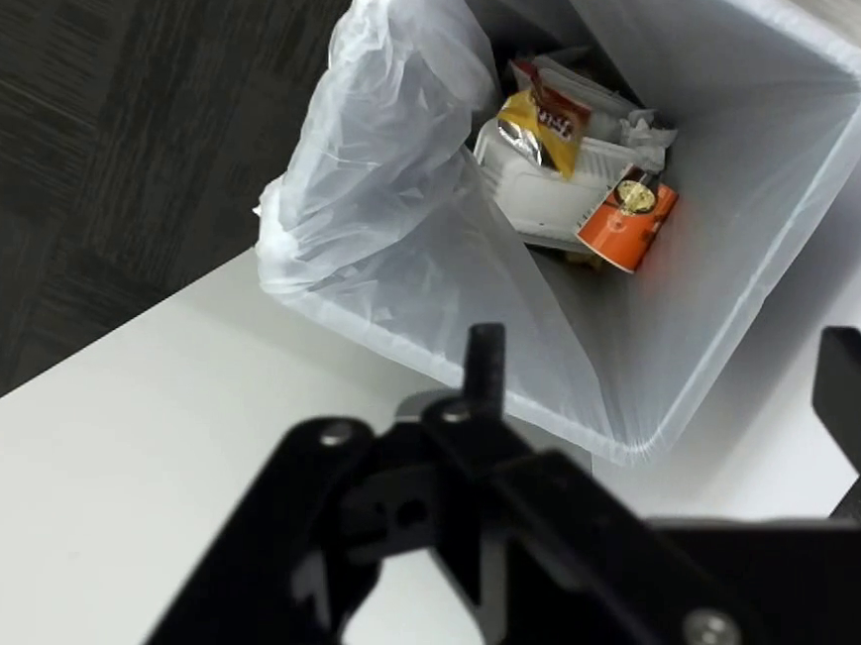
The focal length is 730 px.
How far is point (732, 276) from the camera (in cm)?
59.7
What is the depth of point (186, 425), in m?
0.75
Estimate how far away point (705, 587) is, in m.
0.07
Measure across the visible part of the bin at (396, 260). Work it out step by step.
True span ≈ 37.9 cm
Edge pixels: (330, 51), (787, 265)
Span in the image = √((787 − 330)² + (265 − 51)²) = 505 px
